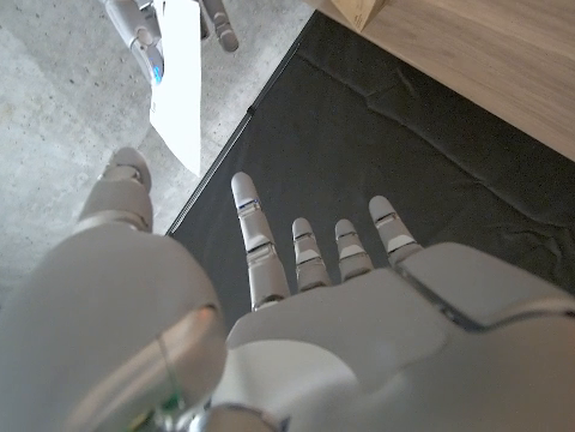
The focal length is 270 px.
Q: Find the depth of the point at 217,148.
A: 103.3 centimeters
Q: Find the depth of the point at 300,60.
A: 82.7 centimeters
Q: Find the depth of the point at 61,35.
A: 62.7 centimeters
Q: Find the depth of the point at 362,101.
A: 63.9 centimeters
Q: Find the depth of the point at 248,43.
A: 84.9 centimeters
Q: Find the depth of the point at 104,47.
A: 68.2 centimeters
